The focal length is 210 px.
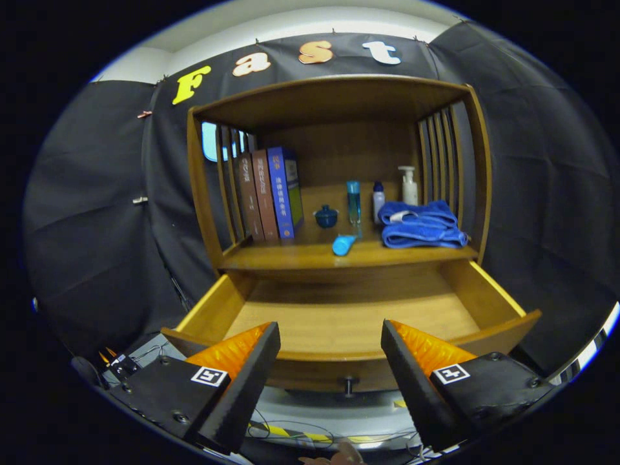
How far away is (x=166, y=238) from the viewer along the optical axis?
109.1cm

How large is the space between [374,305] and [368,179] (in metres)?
0.430

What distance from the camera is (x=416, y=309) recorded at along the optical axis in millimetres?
348

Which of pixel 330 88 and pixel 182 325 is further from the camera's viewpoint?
pixel 330 88

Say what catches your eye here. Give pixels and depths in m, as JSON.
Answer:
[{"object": "countertop", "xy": [300, 256], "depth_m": 0.424}]

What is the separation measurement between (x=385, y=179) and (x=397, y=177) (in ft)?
0.124

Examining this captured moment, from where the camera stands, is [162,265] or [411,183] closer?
[411,183]

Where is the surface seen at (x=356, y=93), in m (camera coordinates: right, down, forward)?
(0.080, -0.308, 0.315)

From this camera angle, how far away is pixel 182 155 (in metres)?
0.943

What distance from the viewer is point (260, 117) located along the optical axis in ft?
1.398

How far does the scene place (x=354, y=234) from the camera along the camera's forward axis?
20.54 inches

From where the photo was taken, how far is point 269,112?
40.2 cm

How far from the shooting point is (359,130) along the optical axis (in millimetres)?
570

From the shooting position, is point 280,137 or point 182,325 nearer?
point 182,325

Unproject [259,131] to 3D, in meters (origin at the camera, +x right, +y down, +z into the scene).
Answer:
(-0.165, -0.360, 0.577)

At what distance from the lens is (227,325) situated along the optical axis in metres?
0.353

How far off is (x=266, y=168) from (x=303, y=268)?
31.0 centimetres

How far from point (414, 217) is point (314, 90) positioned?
0.344 metres
